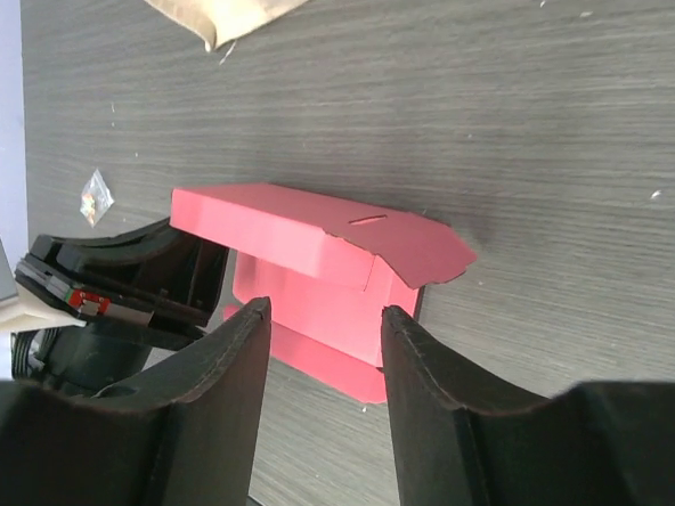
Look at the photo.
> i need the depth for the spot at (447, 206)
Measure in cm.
25.8 cm.
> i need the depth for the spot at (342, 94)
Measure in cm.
29.4 cm.
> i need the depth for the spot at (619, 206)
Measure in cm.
20.9 cm.
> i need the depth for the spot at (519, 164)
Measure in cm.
23.3 cm.
